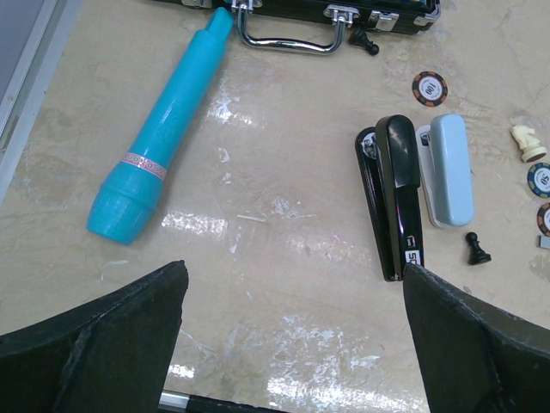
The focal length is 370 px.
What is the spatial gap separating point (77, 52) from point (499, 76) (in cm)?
43.7

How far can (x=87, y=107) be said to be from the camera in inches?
13.95

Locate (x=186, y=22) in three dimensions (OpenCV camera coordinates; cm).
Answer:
(-8.5, -18.0, 37.4)

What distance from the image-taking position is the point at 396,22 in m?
0.363

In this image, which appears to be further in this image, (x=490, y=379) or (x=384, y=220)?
(x=384, y=220)

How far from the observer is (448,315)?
9.6 cm

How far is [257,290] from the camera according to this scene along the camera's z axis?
339 millimetres

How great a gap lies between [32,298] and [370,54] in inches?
15.29

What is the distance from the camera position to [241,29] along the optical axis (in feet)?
1.179

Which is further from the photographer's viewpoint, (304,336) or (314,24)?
(314,24)

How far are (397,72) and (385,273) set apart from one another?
211 millimetres

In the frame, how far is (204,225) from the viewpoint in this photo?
1.132 ft

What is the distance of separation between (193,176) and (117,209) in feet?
0.249

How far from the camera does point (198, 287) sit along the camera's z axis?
33.6 centimetres

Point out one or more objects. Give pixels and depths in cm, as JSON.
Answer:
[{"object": "pale blue stapler", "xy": [448, 168], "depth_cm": 32.1}, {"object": "black stapler", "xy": [398, 194], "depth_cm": 30.4}, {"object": "turquoise cylinder", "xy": [164, 129], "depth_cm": 32.1}]

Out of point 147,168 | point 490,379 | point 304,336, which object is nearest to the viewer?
point 490,379

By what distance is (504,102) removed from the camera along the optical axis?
1.268 feet

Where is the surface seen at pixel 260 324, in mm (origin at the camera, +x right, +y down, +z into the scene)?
(-12, 107, 335)
